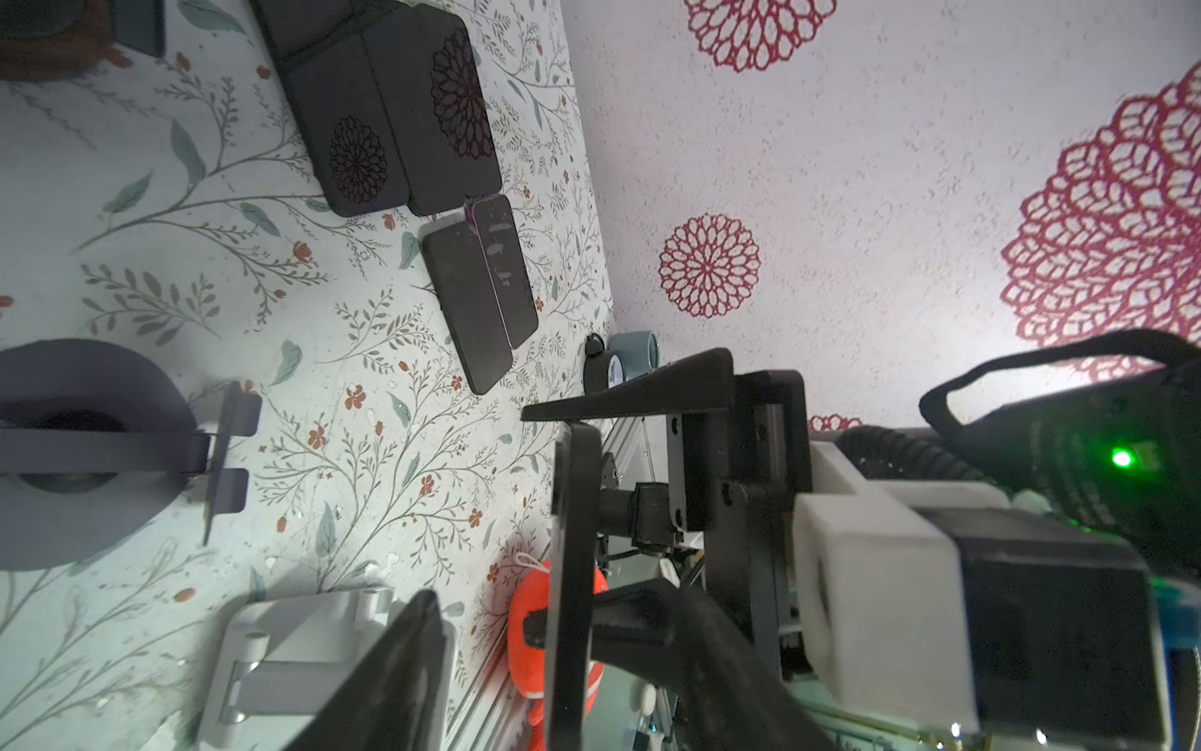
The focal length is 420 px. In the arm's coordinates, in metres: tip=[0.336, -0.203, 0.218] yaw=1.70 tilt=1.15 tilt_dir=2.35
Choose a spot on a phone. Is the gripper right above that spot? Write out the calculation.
Phone: pixel (452, 251)
Going straight down, the gripper lands at: (155, 518)
Offset right in the image ≈ 0.184 m
Offset up in the image ≈ 0.187 m
Image right, in the arm's axes = (cos(yaw), sin(yaw)) = (cos(1.70), sin(1.70)) = (-0.129, 0.992)
Image up, in the arm's axes = (-sin(yaw), cos(yaw)) = (-0.992, -0.129)
Move = offset right * image right + offset up * image up = 0.184 * (-0.129, 0.992) + 0.187 * (-0.992, -0.129) = (-0.209, 0.158) m
New position = tip + move = (0.336, -0.203) + (-0.209, 0.158) = (0.127, -0.045) m
Length of the move = sqrt((-0.209)^2 + 0.158^2) = 0.262 m
Lined up (within 0.02 m)? 0.262 >= 0.02, so no
